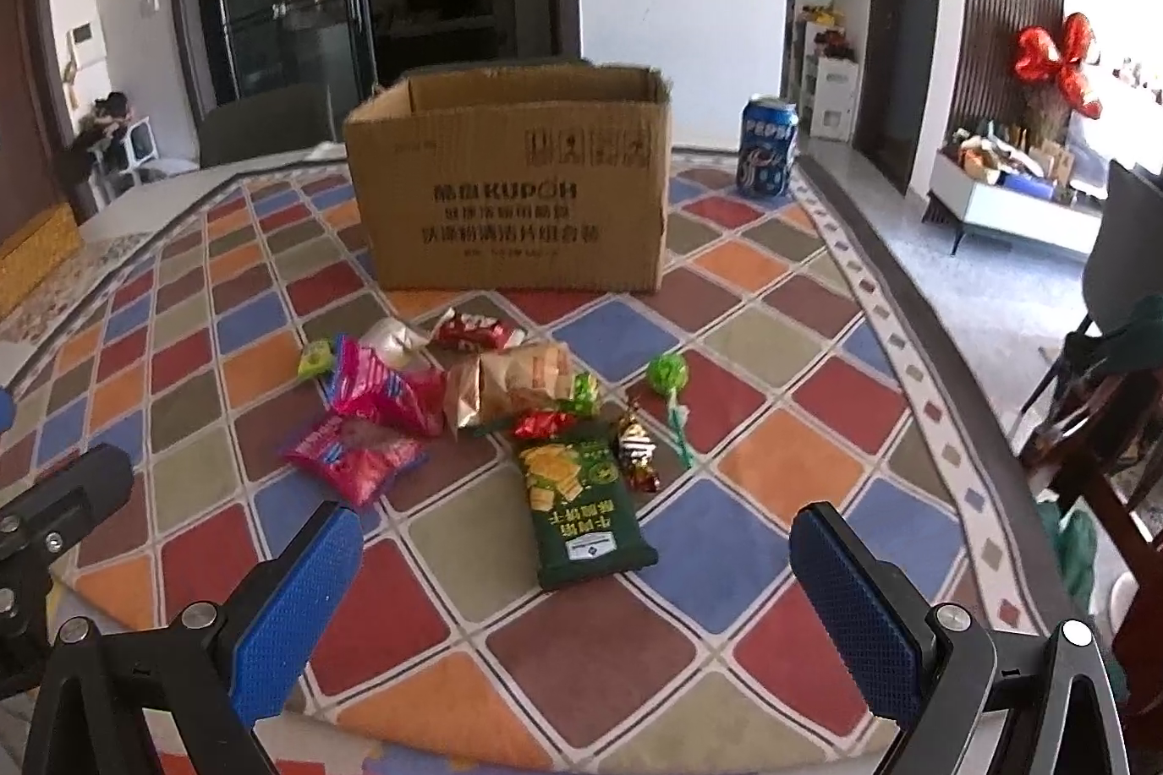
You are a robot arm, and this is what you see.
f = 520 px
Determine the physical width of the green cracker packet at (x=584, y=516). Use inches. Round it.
Around 2 in, I'd say.

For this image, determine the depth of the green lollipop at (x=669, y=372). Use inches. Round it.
The green lollipop at (x=669, y=372) sits about 12 in away.

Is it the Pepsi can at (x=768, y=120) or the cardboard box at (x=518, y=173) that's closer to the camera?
the cardboard box

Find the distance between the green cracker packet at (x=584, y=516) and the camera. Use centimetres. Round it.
Its depth is about 23 cm.

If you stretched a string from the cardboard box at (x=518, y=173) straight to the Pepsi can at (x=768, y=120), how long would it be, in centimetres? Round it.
Close to 31 cm.

